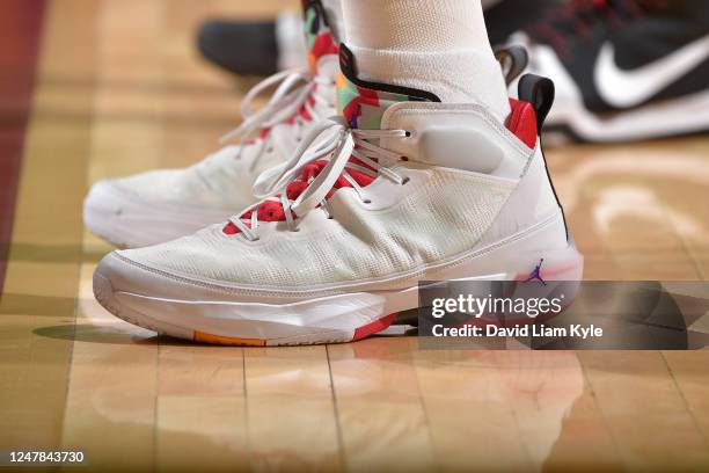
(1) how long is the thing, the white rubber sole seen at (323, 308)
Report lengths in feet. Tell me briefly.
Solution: Around 1.0 ft long.
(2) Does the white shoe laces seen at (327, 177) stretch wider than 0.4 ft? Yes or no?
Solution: no
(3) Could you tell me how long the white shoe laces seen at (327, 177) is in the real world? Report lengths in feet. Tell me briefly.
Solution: Estimated 0.4 ft.
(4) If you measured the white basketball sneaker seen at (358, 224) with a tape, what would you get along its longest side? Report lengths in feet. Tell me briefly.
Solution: Estimated 1.0 ft.
